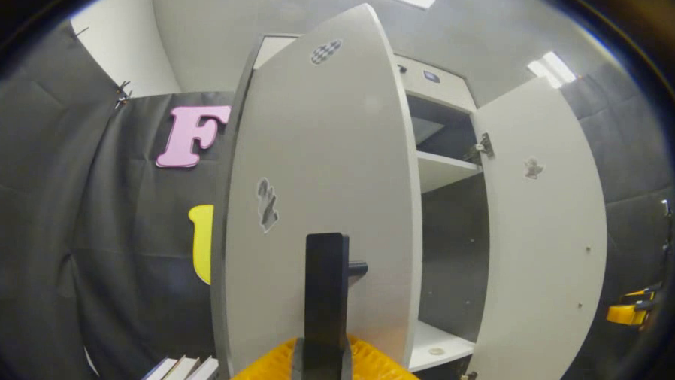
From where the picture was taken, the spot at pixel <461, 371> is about 36.9 cm away.
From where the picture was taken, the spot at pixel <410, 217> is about 12.2 cm away.
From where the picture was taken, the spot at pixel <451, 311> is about 51.6 cm away.
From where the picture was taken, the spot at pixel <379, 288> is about 12.1 cm away.
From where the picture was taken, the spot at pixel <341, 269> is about 10.8 cm away.
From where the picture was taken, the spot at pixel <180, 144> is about 85.1 cm away.
